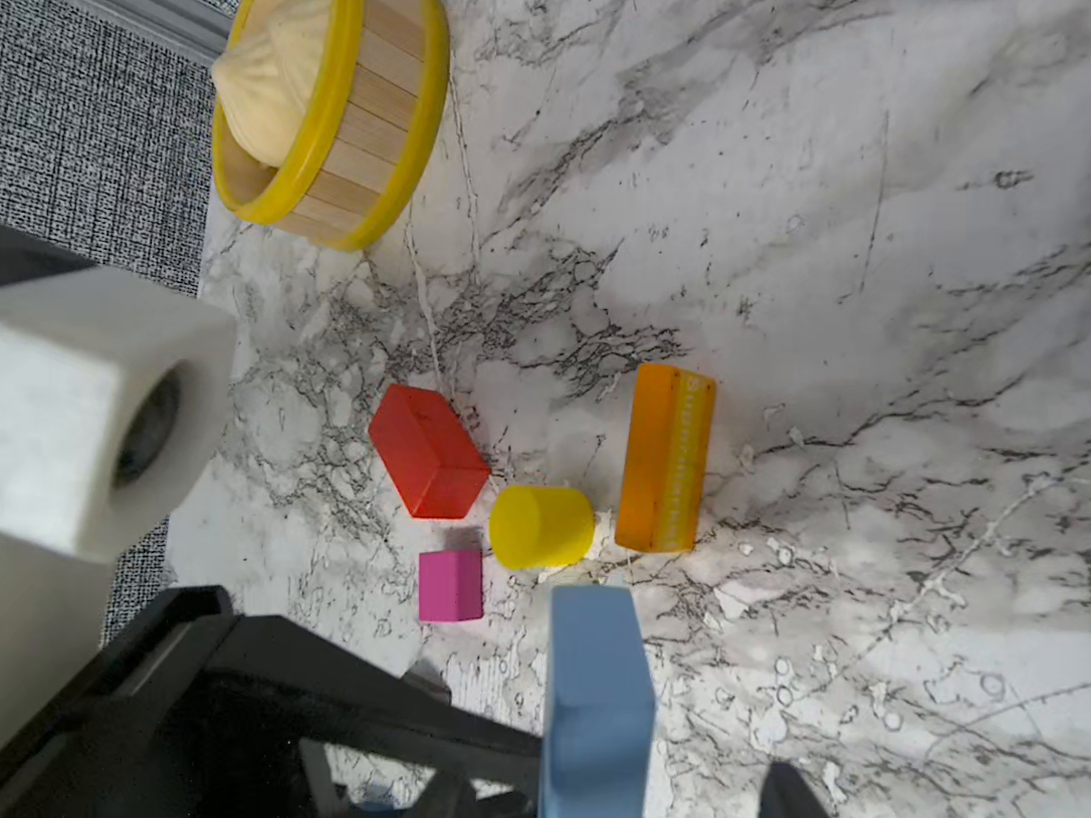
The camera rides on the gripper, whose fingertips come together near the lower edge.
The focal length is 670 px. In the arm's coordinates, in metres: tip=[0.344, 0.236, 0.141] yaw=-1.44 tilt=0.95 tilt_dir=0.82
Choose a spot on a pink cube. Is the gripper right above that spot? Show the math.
Pink cube: at (454, 568)
Spot straight below the gripper: (644, 790)
Offset right in the image ≈ -0.190 m
Offset up in the image ≈ 0.031 m
Image right, in the arm's axes = (cos(yaw), sin(yaw)) = (cos(-1.44), sin(-1.44)) = (0.130, -0.991)
Image up, in the arm's axes = (-sin(yaw), cos(yaw)) = (0.991, 0.130)
Move = offset right × image right + offset up × image up = -0.190 × (0.130, -0.991) + 0.031 × (0.991, 0.130) = (0.006, 0.192) m
Goal = tip + move = (0.344, 0.236) + (0.006, 0.192) = (0.350, 0.428) m
Length of the move = √(0.006² + 0.192²) = 0.192 m
Lined up (within 0.02 m)? 0.192 ≥ 0.02, so no
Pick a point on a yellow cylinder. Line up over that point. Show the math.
Yellow cylinder: at (540, 518)
Spot straight below the gripper: (644, 790)
Offset right in the image ≈ -0.117 m
Offset up in the image ≈ 0.048 m
Image right, in the arm's axes = (cos(yaw), sin(yaw)) = (cos(-1.44), sin(-1.44)) = (0.130, -0.991)
Image up, in the arm's axes = (-sin(yaw), cos(yaw)) = (0.991, 0.130)
Move = offset right × image right + offset up × image up = -0.117 × (0.130, -0.991) + 0.048 × (0.991, 0.130) = (0.032, 0.122) m
Goal = tip + move = (0.344, 0.236) + (0.032, 0.122) = (0.376, 0.358) m
Length of the move = √(0.032² + 0.122²) = 0.126 m
Already lined up (within 0.02 m)? 0.126 ≥ 0.02, so no
